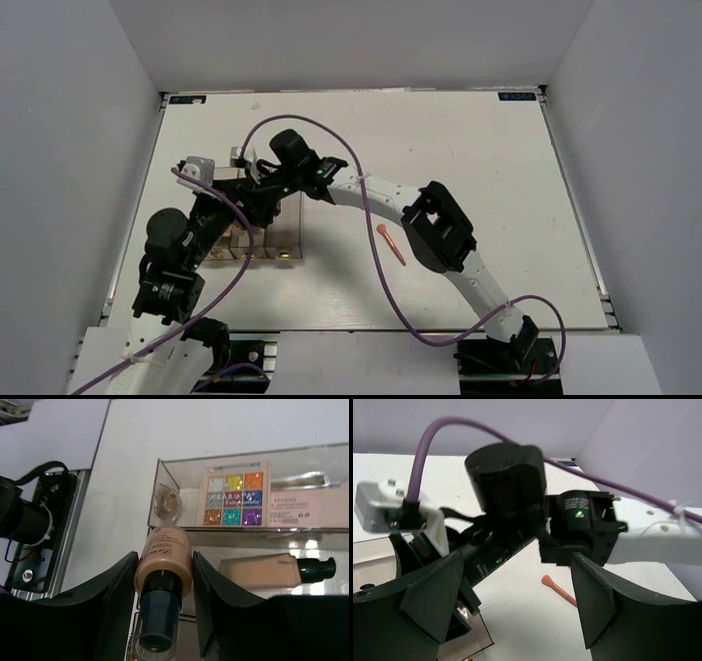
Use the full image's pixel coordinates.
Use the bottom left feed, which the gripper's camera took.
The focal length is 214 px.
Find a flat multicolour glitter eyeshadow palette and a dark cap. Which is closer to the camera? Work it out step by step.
Flat multicolour glitter eyeshadow palette: at (234, 494), depth ≈ 21.7 cm
Dark cap: at (312, 570), depth ≈ 19.0 cm
Comparison: 19.0 < 21.7
Closer: dark cap
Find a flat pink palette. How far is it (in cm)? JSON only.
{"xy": [297, 508], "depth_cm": 19.7}
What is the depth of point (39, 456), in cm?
42.1
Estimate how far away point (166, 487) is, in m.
0.25
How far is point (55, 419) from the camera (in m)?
0.44
